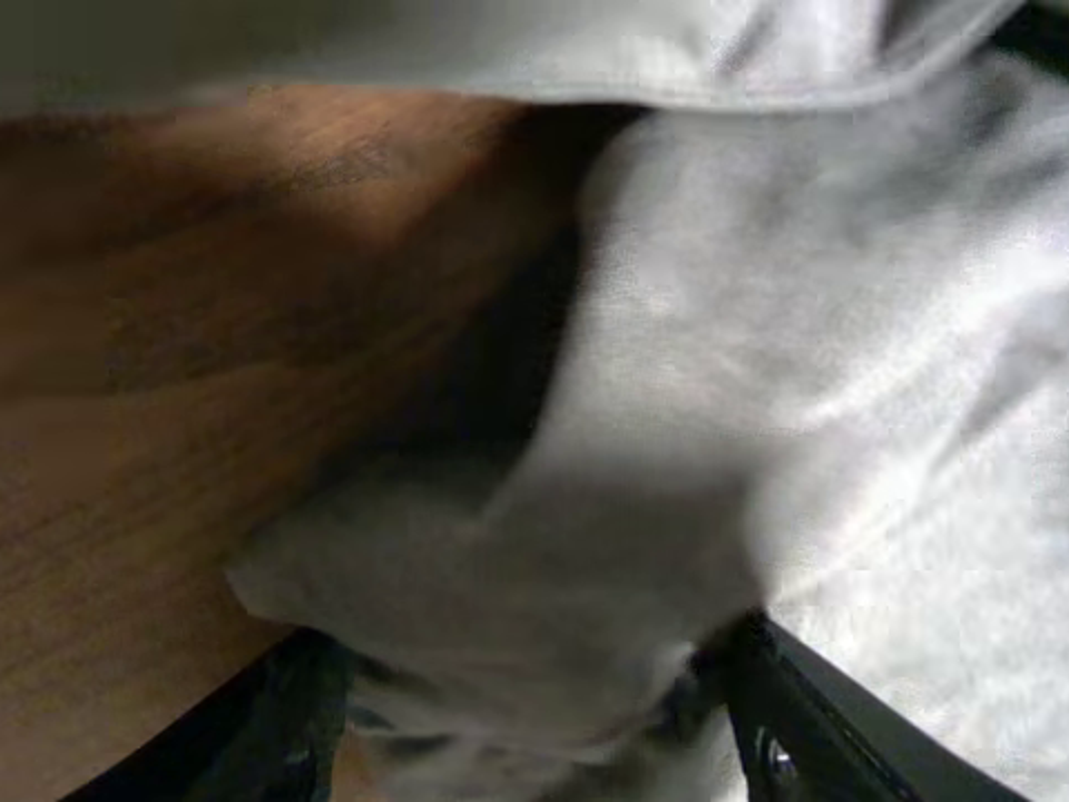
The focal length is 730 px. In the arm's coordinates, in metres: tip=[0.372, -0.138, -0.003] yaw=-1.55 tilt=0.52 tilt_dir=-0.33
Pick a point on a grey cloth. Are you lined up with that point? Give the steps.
Grey cloth: at (891, 431)
Spot straight below the gripper: (530, 658)
Gap right in the picture ≈ 0.047 m
Gap up in the picture ≈ 0.030 m
Picture right, in the arm's axes = (cos(yaw), sin(yaw)) = (cos(-1.55), sin(-1.55)) = (0.021, -1.000)
Picture up, in the arm's axes = (-sin(yaw), cos(yaw)) = (1.000, 0.021)
Move = gap right * picture right + gap up * picture up = 0.047 * (0.021, -1.000) + 0.030 * (1.000, 0.021) = (0.031, -0.046) m
Goal = tip + move = (0.372, -0.138) + (0.031, -0.046) = (0.403, -0.184) m
Distance to move = sqrt(0.031^2 + (-0.046)^2) = 0.055 m
Lined up (within 0.02 m)? 0.055 >= 0.02, so no
